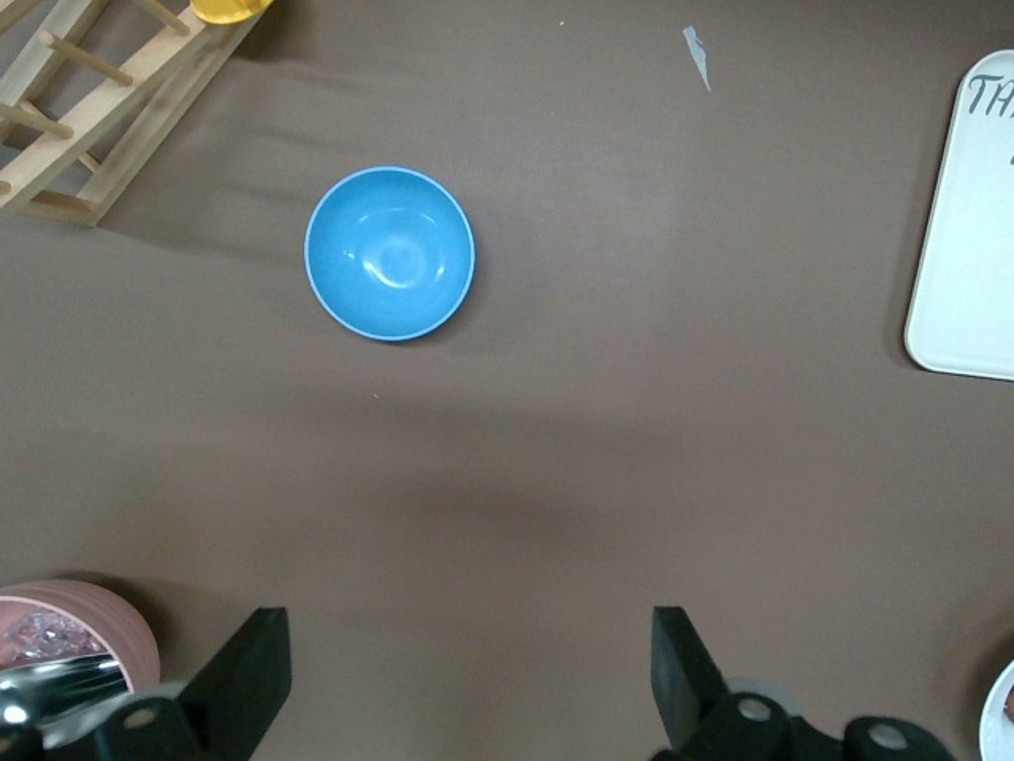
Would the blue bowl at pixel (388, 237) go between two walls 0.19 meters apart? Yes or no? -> yes
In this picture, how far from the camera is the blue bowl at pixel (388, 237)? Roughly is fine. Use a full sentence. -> From the viewpoint of this photo, the blue bowl at pixel (388, 237) is 20 inches away.
